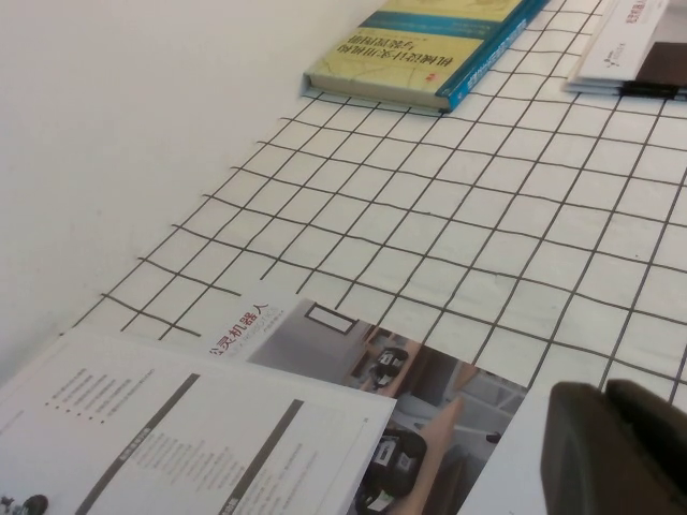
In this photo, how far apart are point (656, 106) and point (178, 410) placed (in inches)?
20.08

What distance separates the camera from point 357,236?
567 millimetres

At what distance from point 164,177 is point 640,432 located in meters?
0.571

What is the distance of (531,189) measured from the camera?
56.7 cm

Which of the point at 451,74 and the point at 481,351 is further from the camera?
the point at 451,74

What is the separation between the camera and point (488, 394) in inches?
16.66

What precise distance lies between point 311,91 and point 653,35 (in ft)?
1.224

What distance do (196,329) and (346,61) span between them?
1.291 ft

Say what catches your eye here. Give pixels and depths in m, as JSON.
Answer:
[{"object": "blue-spined book", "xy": [429, 48], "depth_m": 0.739}]

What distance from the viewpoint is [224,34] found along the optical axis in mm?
637

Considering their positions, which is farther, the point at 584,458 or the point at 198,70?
the point at 198,70

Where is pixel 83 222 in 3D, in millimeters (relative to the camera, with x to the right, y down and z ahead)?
(-215, -37, 548)

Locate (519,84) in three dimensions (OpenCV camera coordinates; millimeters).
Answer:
(191, -195, 695)

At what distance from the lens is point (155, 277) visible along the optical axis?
582mm

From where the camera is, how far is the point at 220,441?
1.391 feet

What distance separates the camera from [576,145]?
0.600m

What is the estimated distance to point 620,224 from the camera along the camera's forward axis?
0.514 metres

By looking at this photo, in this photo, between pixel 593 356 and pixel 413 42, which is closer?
pixel 593 356
